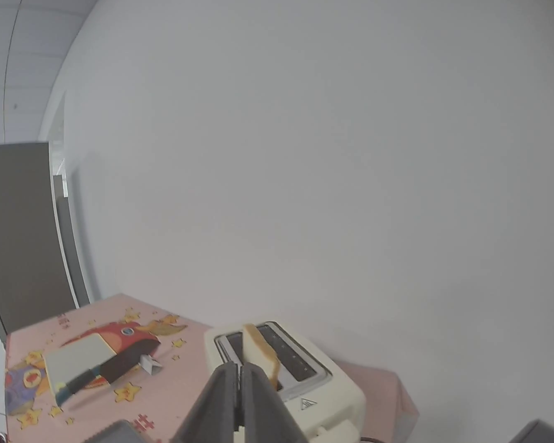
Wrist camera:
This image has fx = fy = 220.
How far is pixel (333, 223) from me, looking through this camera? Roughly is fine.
0.40 m

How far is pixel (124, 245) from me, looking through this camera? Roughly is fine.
0.80 m

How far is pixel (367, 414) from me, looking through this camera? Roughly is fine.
0.26 m

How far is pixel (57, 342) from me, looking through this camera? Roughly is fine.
0.40 m

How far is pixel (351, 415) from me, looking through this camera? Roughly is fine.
0.15 m

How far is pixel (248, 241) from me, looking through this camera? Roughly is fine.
0.49 m

